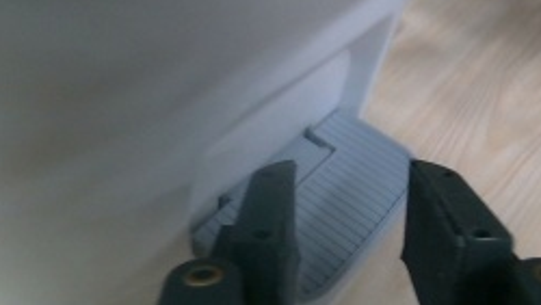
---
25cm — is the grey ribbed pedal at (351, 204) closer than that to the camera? Yep
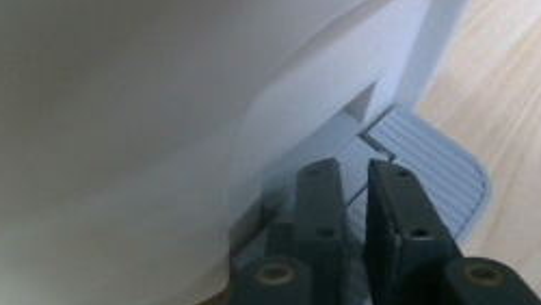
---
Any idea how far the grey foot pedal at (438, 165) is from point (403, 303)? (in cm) 4.9cm
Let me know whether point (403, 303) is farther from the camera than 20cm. Nope
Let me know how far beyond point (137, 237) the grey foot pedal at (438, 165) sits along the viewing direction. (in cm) 3.2cm
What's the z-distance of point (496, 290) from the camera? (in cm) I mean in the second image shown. 6.2cm
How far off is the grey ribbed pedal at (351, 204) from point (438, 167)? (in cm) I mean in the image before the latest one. 3.2cm
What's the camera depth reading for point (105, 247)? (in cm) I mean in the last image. 8.0cm
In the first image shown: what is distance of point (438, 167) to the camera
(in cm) 9.7cm
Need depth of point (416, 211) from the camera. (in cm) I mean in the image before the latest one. 9.3cm
